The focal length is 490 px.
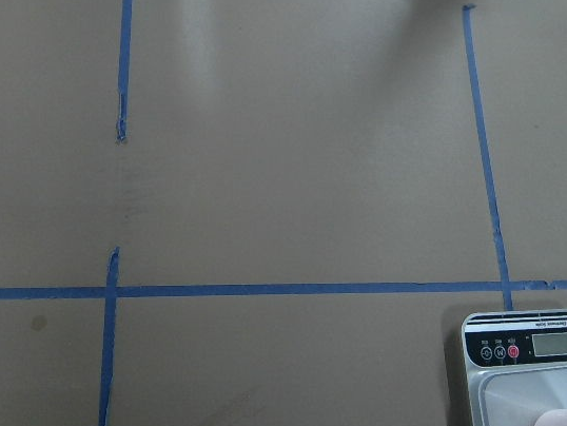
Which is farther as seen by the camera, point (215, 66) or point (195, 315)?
point (215, 66)

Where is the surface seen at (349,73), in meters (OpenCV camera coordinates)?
(0.074, -0.157, 0.548)

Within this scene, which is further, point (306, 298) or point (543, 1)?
point (543, 1)

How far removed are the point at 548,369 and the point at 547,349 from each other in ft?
0.077

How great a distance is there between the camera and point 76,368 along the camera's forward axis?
0.427 meters

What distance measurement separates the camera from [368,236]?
50.6 cm

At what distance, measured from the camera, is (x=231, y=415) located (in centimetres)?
44.1

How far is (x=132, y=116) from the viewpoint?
490mm

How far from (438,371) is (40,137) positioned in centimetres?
44.9

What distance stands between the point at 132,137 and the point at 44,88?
0.098 meters

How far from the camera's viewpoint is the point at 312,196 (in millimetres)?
506

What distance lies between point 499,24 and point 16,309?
0.619 m

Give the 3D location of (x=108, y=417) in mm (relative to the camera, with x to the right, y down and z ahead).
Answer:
(-151, 175, 423)

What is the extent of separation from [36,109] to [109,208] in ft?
0.400

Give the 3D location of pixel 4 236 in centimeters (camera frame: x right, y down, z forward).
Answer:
(-25.1, 2.1, 44.2)

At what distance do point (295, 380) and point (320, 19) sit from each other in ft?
1.284

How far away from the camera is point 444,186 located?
1.762 ft

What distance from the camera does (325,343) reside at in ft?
1.549

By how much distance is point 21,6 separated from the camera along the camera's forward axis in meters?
0.496

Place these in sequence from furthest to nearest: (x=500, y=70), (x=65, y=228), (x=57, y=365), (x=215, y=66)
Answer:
(x=500, y=70) > (x=215, y=66) > (x=65, y=228) > (x=57, y=365)

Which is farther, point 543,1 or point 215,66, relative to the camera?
point 543,1

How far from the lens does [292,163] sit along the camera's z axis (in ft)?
1.673

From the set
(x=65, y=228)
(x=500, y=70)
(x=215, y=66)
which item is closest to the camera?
(x=65, y=228)
